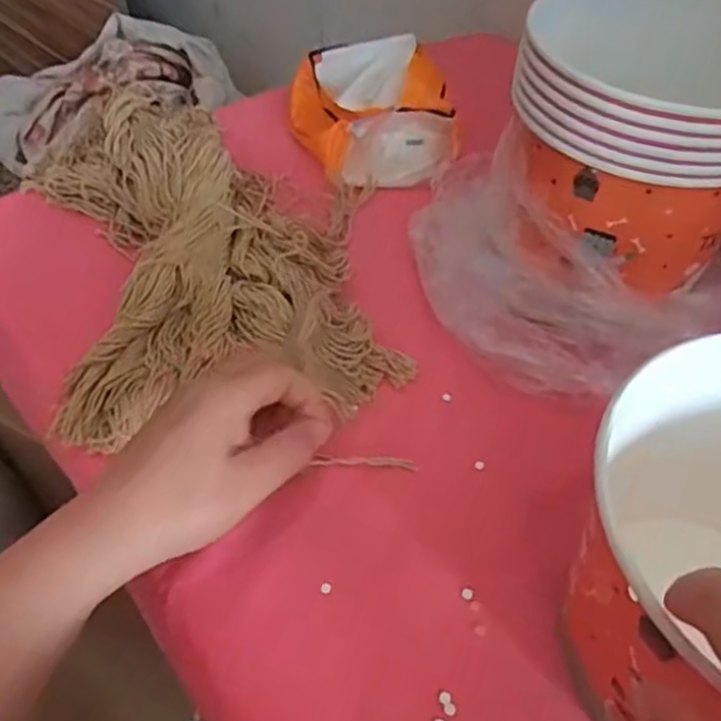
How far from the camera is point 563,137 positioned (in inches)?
14.73

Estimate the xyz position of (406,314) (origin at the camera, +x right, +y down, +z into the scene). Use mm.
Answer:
(31, -31, 467)

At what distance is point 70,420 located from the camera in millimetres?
387

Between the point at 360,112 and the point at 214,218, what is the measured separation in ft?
0.58

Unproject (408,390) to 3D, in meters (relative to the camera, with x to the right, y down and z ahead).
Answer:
(0.030, 0.019, 0.426)

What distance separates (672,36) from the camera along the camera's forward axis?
1.279ft

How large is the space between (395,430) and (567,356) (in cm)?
11.4

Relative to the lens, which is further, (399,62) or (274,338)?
(399,62)

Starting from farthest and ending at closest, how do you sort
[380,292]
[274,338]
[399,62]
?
[399,62]
[380,292]
[274,338]

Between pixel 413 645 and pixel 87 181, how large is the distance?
0.41 m

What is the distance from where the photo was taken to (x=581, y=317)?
420 millimetres

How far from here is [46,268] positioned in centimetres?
49.1

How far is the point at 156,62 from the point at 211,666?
0.98m

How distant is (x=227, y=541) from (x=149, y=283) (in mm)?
171

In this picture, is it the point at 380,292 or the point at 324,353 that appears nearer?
the point at 324,353

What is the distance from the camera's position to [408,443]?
0.40m

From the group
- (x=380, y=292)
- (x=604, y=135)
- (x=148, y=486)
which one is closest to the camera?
(x=148, y=486)

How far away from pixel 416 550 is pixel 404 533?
0.037 ft

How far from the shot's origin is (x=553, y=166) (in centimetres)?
39.1

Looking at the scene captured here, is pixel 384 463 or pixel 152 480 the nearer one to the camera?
pixel 152 480

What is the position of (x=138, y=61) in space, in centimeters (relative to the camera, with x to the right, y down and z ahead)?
(-33.9, -45.5, 104.0)

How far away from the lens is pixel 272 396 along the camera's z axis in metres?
0.33

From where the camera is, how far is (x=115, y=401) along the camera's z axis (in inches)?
15.71
